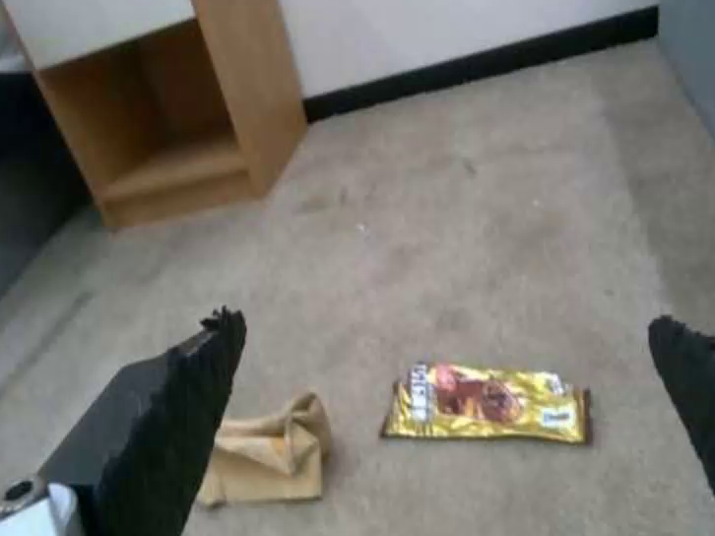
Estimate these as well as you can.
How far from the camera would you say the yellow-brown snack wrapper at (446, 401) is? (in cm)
Roughly 50.3 cm.
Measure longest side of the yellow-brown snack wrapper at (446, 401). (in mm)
Roughly 199 mm.
